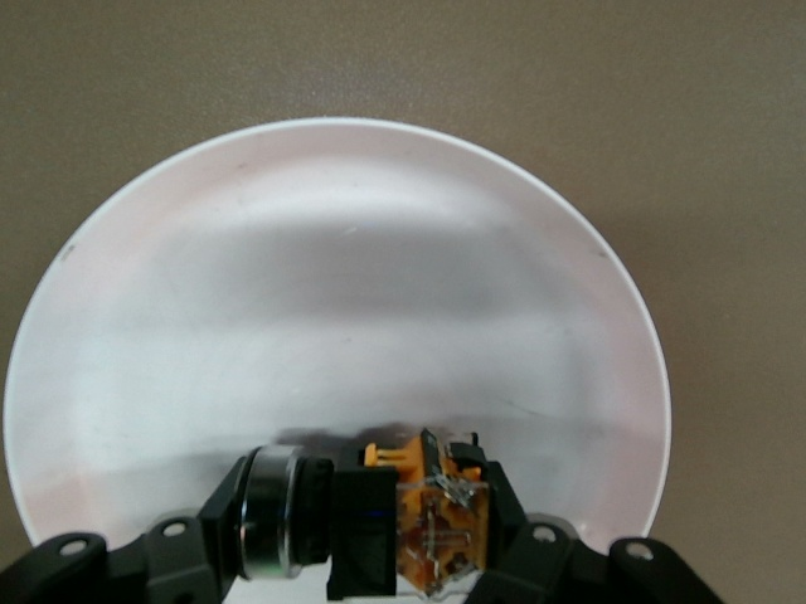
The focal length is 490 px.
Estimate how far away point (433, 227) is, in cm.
13.7
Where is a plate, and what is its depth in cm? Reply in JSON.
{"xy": [320, 283], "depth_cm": 14.0}
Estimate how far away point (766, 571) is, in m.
0.170
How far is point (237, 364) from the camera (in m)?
0.143
